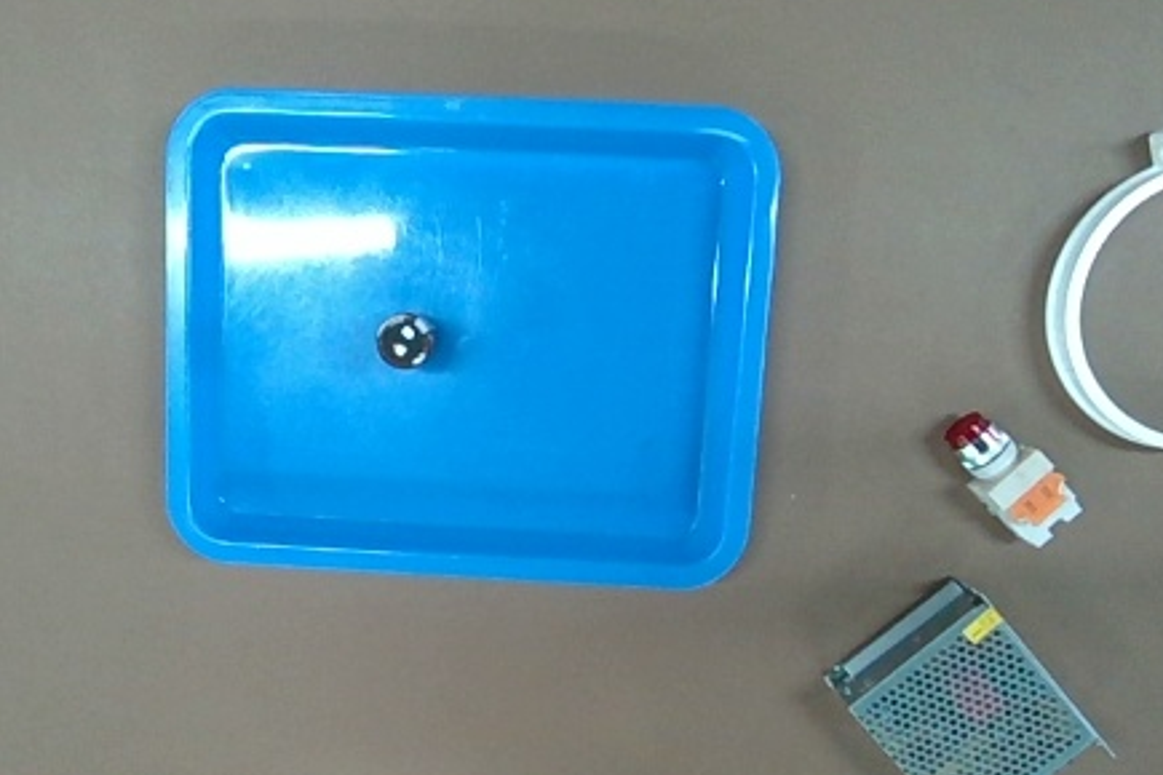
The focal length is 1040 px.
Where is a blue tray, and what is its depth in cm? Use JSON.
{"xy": [581, 247], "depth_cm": 58.9}
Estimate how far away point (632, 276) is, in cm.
59.0
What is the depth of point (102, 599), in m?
0.634
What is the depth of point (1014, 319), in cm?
58.6
